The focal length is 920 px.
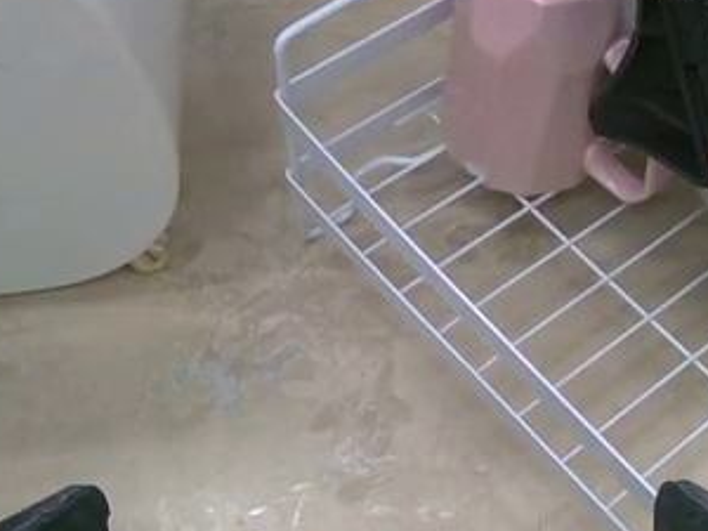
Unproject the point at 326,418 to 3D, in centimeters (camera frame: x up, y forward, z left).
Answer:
(-7.3, 43.5, 1.2)

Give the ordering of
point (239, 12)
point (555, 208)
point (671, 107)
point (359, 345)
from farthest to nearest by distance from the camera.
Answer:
1. point (239, 12)
2. point (555, 208)
3. point (359, 345)
4. point (671, 107)

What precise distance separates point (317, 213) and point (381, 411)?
0.10 m

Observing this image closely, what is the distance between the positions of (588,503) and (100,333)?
0.823ft

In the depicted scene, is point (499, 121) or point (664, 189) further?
point (664, 189)

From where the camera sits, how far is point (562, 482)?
0.41 meters

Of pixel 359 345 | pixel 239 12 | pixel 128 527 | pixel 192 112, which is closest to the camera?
pixel 128 527

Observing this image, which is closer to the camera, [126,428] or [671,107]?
[671,107]

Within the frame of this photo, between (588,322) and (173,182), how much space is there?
21.2cm

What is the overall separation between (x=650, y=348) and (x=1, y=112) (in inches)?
12.06

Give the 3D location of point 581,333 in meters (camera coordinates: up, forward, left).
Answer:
(-0.034, 0.451, -0.114)

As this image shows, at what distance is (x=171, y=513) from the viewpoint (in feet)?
1.36

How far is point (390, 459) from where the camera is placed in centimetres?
42.2

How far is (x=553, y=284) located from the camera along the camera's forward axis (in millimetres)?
468

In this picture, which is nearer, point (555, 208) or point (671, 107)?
point (671, 107)

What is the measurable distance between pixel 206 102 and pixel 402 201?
0.13m

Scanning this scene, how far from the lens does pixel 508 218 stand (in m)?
0.49

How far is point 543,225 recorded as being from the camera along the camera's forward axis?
1.600 ft

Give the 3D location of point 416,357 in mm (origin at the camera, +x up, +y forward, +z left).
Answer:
(-46, 450, -31)

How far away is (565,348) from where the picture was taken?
1.469 feet

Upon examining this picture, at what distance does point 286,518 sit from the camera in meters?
0.41

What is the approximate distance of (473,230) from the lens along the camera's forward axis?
1.603ft

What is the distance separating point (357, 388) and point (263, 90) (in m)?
0.20
